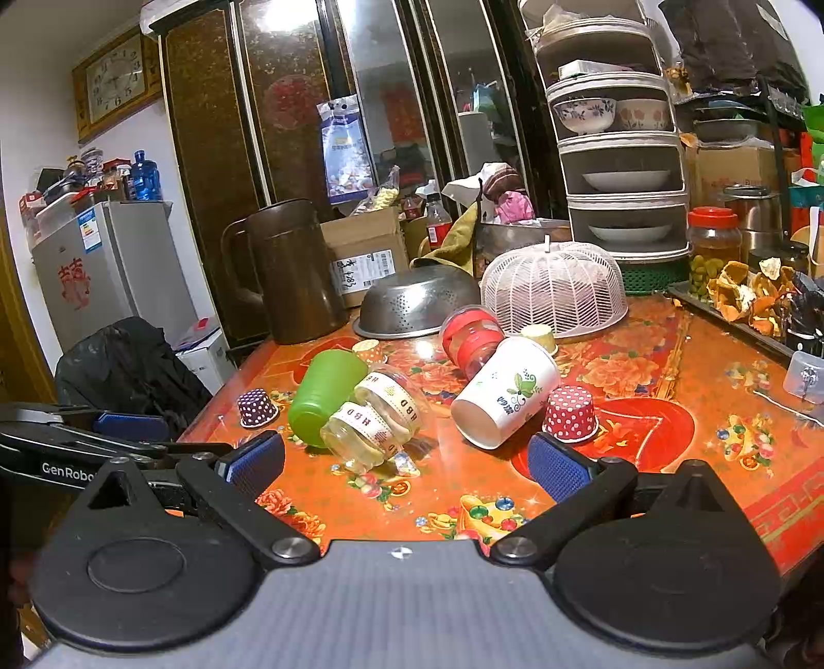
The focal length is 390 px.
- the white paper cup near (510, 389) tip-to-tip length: 10 centimetres
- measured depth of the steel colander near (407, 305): 62 centimetres
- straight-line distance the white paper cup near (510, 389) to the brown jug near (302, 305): 50 centimetres
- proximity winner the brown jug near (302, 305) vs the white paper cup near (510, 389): the white paper cup
